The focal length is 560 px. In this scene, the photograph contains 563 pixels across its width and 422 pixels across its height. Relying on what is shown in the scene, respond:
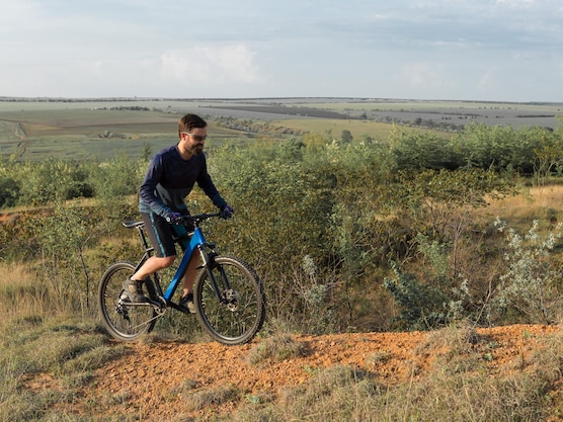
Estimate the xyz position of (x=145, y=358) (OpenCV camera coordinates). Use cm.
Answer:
(-130, 141, 533)

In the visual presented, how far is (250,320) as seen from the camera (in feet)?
21.6

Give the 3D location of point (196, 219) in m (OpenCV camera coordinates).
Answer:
(-0.79, 0.08, 5.23)

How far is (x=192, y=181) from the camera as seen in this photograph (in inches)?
214

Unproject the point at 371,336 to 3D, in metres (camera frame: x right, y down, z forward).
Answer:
(0.85, 1.20, 5.31)

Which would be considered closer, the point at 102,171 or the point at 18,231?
the point at 18,231

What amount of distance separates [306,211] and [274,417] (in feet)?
25.7

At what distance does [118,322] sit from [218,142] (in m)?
68.3

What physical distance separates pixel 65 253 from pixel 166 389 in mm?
6210

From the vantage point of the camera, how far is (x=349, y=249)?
11.2 meters

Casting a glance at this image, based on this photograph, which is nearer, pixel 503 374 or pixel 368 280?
pixel 503 374

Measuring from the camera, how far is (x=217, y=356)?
5.16 m

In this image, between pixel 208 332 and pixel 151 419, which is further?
pixel 208 332

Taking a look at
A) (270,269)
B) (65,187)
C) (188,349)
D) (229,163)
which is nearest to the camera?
(188,349)

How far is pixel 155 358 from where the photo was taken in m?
5.32

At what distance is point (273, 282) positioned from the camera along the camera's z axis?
370 inches

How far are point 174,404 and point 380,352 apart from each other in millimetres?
1738

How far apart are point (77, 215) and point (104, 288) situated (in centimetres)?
378

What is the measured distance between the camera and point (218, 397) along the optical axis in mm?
4366

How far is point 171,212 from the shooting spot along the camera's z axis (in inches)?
198

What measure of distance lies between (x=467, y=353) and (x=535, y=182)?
26405mm

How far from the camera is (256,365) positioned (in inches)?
190

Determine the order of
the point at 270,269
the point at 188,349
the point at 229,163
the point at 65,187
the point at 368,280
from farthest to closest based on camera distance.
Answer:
the point at 65,187 > the point at 229,163 > the point at 368,280 > the point at 270,269 > the point at 188,349
